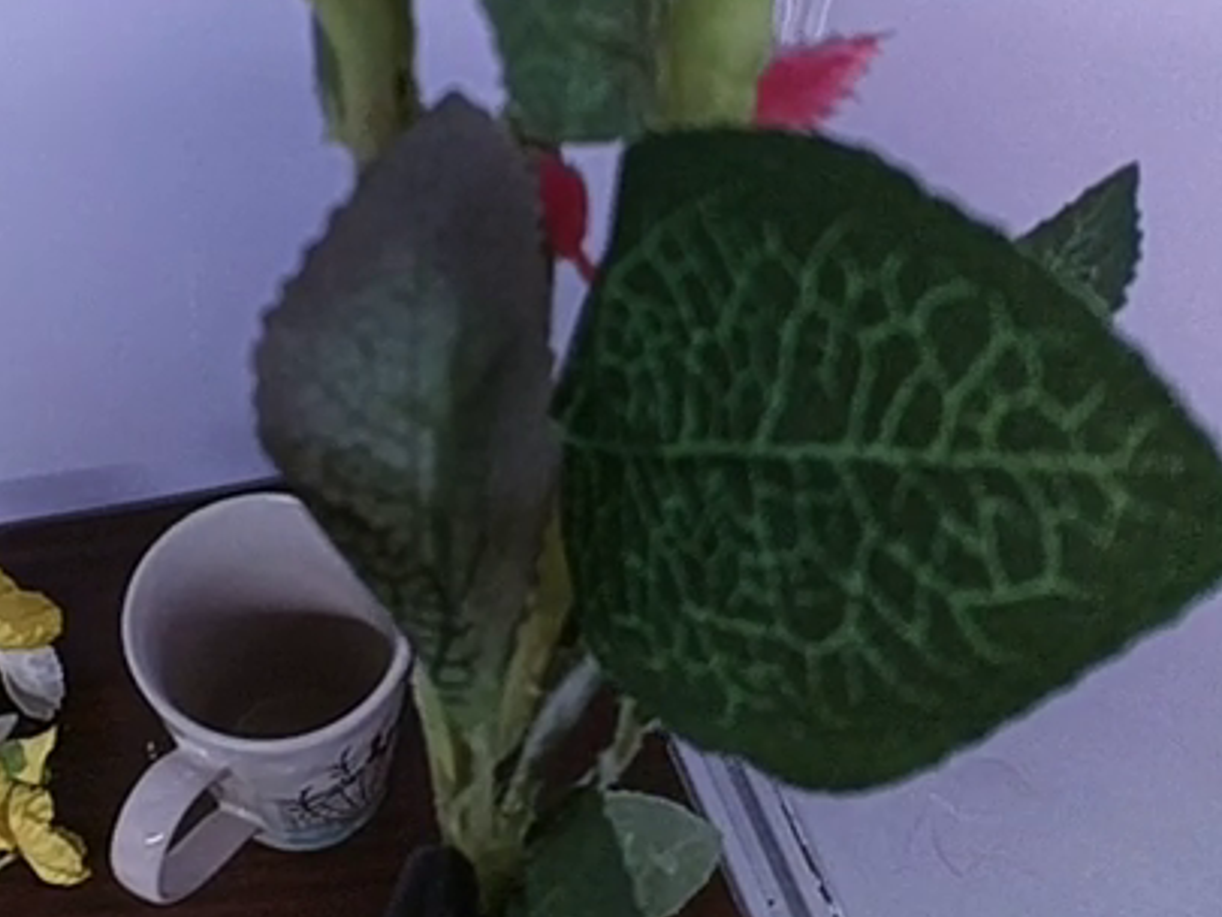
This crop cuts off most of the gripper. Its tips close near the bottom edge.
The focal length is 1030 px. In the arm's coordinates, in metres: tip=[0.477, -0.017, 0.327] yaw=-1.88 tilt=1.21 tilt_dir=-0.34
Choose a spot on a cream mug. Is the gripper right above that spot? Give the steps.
Cream mug: pixel (270, 662)
Spot straight below the gripper: (497, 889)
Gap right in the image ≈ -0.064 m
Gap up in the image ≈ 0.158 m
Image right, in the arm's axes = (cos(yaw), sin(yaw)) = (cos(-1.88), sin(-1.88)) = (-0.304, -0.953)
Image up, in the arm's axes = (-sin(yaw), cos(yaw)) = (0.953, -0.304)
Move = gap right × image right + gap up × image up = -0.064 × (-0.304, -0.953) + 0.158 × (0.953, -0.304) = (0.170, 0.013) m
New position = tip + move = (0.477, -0.017) + (0.170, 0.013) = (0.647, -0.004) m
Length of the move = √(0.170² + 0.013²) = 0.170 m
Lined up (within 0.02 m)? 0.170 ≥ 0.02, so no
